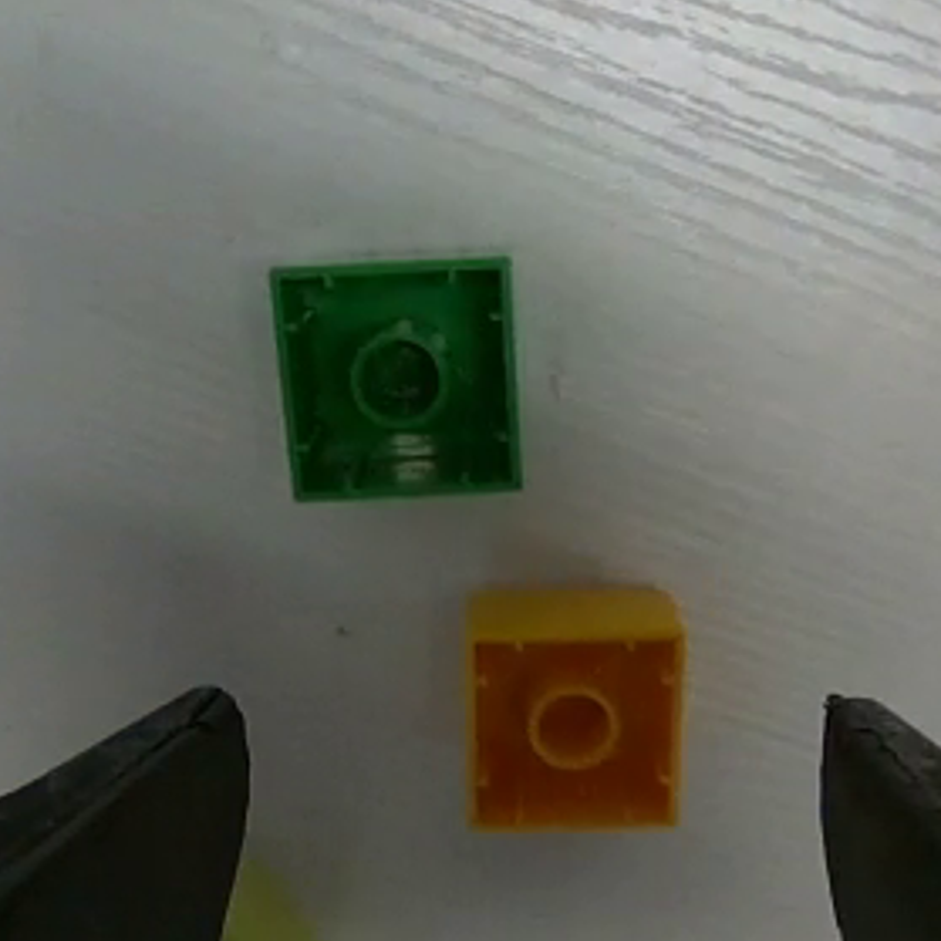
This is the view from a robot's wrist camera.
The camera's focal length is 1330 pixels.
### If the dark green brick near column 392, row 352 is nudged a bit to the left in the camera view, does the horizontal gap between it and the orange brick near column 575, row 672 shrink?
no

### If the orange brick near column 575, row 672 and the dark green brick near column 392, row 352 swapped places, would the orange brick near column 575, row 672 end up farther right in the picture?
no

